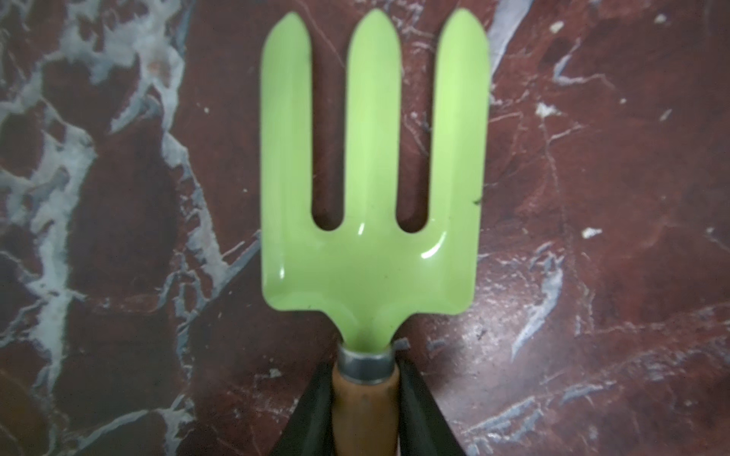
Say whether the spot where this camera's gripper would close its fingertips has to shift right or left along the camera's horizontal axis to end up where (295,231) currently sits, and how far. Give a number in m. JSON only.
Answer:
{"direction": "left", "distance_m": 0.023}

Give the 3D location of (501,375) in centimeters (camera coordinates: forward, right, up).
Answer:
(9.4, 5.1, -5.1)

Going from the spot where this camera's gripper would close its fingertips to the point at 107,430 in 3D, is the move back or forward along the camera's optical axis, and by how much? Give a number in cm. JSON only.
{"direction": "forward", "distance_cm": 2.1}

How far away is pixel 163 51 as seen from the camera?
89 millimetres

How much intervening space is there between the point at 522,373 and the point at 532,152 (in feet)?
0.241

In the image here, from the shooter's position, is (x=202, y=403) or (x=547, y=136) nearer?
(x=547, y=136)

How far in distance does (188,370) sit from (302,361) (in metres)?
0.050

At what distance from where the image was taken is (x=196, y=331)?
0.104 meters

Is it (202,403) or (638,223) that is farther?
(202,403)

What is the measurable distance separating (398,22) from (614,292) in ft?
0.360

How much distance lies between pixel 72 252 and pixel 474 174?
0.519 feet

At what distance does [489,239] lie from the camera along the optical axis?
0.088m

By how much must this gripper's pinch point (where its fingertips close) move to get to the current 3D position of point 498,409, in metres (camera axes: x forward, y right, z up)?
(0.001, 0.051, -0.014)

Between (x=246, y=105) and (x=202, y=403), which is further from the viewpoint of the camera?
(x=202, y=403)

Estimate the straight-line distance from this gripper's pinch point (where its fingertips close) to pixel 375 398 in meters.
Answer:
0.018

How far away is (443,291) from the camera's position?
0.280ft

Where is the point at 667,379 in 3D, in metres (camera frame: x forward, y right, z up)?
(0.089, 0.106, -0.050)

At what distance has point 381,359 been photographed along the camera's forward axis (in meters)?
0.080

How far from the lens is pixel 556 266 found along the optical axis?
87mm

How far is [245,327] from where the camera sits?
0.334 feet

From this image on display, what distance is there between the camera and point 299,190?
3.27 inches

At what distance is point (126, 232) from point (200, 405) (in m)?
0.074

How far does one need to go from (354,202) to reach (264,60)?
0.051m

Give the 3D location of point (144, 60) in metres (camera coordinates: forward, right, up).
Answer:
(0.090, -0.077, 0.055)

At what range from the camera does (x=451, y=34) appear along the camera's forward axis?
0.250 ft
